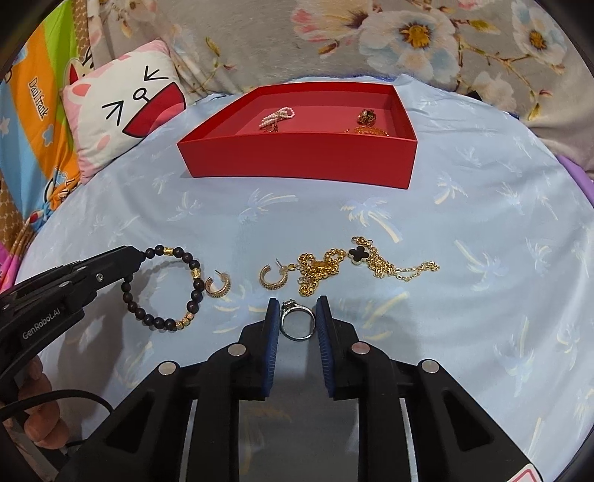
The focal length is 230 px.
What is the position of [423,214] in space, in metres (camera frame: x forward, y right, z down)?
(0.165, 0.101, -0.028)

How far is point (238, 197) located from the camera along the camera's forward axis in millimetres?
204

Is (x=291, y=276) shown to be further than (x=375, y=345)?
Yes

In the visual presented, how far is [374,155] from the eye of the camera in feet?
0.56

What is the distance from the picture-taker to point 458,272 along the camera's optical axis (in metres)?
0.13

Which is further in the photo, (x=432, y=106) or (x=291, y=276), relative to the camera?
(x=432, y=106)

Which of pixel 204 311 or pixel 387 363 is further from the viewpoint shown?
pixel 204 311

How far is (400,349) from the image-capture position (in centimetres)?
10.5

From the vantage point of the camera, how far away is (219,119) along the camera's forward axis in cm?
26.8

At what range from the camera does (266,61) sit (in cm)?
41.6

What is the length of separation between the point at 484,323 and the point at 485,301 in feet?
0.05

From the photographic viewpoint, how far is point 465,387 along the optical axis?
8.2 cm

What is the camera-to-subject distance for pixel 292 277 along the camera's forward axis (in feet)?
0.47

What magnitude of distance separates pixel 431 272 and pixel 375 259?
4.0 centimetres

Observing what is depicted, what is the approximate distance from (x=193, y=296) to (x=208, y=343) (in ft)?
0.11

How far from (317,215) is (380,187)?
0.222ft

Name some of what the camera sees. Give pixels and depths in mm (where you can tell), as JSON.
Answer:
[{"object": "silver ring", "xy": [297, 323]}, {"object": "cat-face pillow", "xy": [123, 111], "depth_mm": 352}, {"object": "dark bead bracelet", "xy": [193, 293]}, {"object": "black clover", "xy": [358, 253], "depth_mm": 147}, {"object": "red tray", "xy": [297, 163], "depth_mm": 199}]

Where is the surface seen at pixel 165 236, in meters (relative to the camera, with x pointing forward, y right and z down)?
(0.184, -0.121, -0.012)
